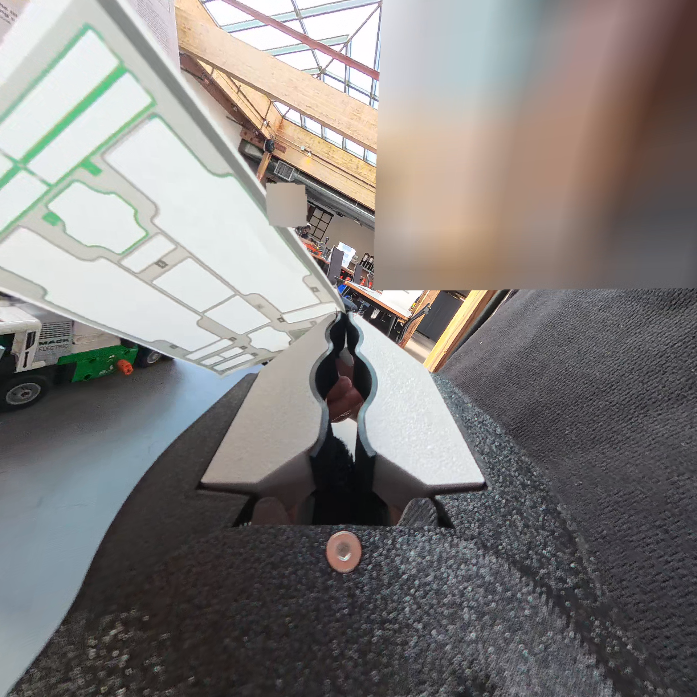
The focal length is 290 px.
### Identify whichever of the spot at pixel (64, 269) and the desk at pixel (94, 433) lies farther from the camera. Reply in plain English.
The desk at pixel (94, 433) lies farther out.

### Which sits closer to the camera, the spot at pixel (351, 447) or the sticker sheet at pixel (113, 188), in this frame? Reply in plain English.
That would be the sticker sheet at pixel (113, 188).

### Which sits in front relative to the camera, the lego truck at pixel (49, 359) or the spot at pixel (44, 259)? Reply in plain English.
The spot at pixel (44, 259) is closer to the camera.

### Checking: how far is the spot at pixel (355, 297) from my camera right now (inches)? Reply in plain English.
Estimated at 140.8 inches.

